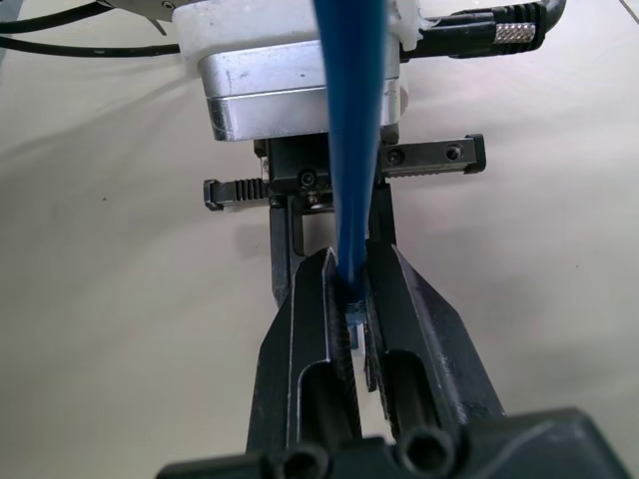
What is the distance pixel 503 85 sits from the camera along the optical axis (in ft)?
0.66

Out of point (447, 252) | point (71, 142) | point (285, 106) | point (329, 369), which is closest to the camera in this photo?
point (329, 369)

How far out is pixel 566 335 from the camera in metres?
0.16

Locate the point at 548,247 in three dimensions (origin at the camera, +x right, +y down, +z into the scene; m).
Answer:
(0.102, 0.004, 0.170)

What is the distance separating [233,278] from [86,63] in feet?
0.57

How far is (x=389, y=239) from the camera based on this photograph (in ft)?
0.47

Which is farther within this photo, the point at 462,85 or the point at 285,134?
the point at 462,85

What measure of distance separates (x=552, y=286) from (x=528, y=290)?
0.01 meters

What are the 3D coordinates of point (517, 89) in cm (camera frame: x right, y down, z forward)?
(10.5, -7.7, 20.1)

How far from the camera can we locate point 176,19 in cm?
8.4

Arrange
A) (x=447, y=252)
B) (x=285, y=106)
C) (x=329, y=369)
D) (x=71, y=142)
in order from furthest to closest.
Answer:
(x=71, y=142)
(x=447, y=252)
(x=285, y=106)
(x=329, y=369)

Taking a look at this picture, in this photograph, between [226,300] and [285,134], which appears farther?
[226,300]

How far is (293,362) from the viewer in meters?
0.07

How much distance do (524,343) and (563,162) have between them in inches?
3.57

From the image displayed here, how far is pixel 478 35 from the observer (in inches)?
4.32

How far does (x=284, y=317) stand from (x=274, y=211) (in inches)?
3.00

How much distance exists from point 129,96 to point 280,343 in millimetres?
220

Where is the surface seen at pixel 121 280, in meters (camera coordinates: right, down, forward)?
(-0.093, 0.020, 0.189)

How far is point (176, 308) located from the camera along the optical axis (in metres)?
0.18

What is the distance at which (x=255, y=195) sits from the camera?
0.575 ft

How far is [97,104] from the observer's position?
0.759 feet

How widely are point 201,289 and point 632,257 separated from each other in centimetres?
19.0

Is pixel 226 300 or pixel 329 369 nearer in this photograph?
pixel 329 369
